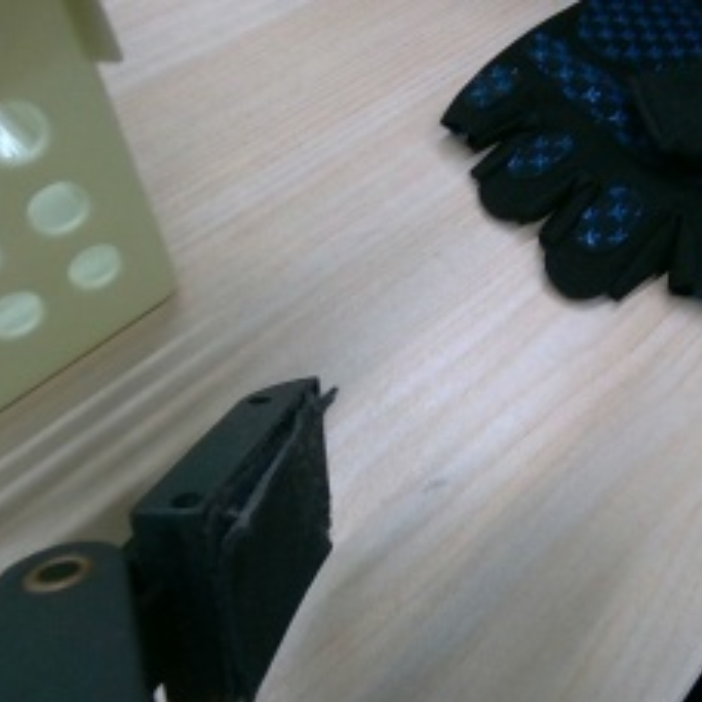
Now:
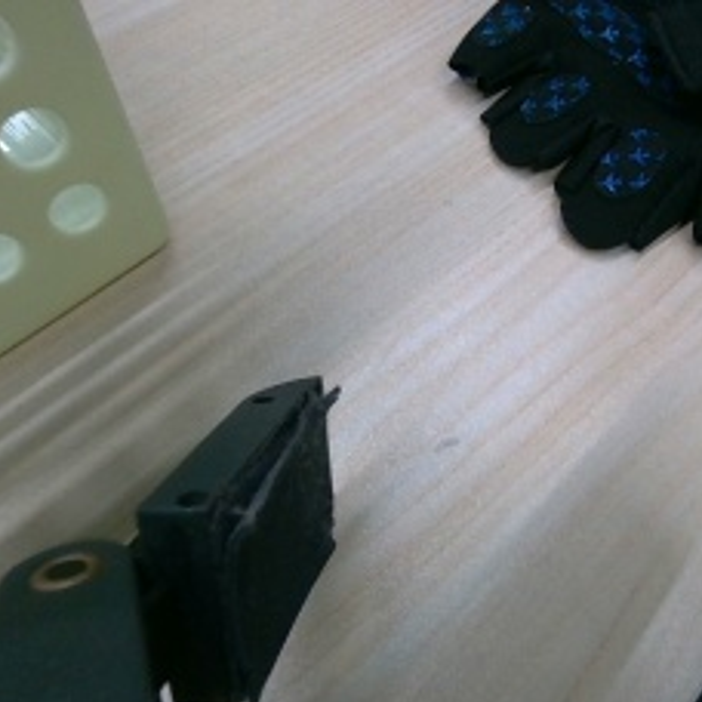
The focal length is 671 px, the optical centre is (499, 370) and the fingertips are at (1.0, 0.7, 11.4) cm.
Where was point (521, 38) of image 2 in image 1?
[509, 99]
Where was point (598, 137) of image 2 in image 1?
[580, 192]
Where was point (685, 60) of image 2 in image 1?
[660, 122]
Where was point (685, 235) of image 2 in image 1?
[660, 285]
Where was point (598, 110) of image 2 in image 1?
[580, 168]
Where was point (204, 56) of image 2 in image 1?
[211, 113]
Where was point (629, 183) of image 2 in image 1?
[608, 237]
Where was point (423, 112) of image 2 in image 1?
[416, 167]
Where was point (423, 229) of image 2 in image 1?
[414, 279]
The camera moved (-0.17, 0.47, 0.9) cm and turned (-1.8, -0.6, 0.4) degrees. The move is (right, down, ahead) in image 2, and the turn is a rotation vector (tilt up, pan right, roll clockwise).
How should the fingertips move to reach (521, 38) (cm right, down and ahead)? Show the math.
Match in image 1: (509, 99)
Lens distortion: small
With the camera's turn undone = (509, 99) rotated by (1.8, 0.6, -0.4) degrees = (514, 74)
Parallax in y = 74 - 38 = 36 px
Pixels from centre = 74 - 370 = -296 px
Depth = (focal length * move down - pixels from centre * move ahead) / parallax = (671 * 0.47 - (-296) * 0.9) / 36 = (315.37 - (-266.4)) / 36 = 581.77 / 36 = 16.2 cm
Right of the camera = (x - centre x) * depth / focal length = (521 - 499) * 16.2 / 671 = 0.5 cm
Down from the camera = (y - centre y) * depth / focal length = (38 - 370) * 16.2 / 671 = -8.0 cm
From the fingertips = (right, down, depth) - fingertips = (0.5, -8.0, 16.2) - (1.0, 0.7, 11.4) = (-0.5, -8.7, 4.8) cm
Is that point where the fingertips would close? no
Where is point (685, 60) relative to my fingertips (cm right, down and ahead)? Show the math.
Match in image 1: (660, 122)
Lens distortion: small
With the camera's turn undone = (660, 122) rotated by (1.8, 0.6, -0.4) degrees = (668, 96)
Parallax in y = 96 - 60 = 36 px
Pixels from centre = 96 - 370 = -274 px
Depth = (focal length * move down - pixels from centre * move ahead) / parallax = (671 * 0.47 - (-274) * 0.9) / 36 = (315.37 - (-246.6)) / 36 = 561.97 / 36 = 15.6 cm
Right of the camera = (x - centre x) * depth / focal length = (685 - 499) * 15.6 / 671 = 4.3 cm
Down from the camera = (y - centre y) * depth / focal length = (60 - 370) * 15.6 / 671 = -7.2 cm
From the fingertips = (right, down, depth) - fingertips = (4.3, -7.2, 15.6) - (1.0, 0.7, 11.4) = (3.3, -7.9, 4.2) cm
Is that point where the fingertips would close? no
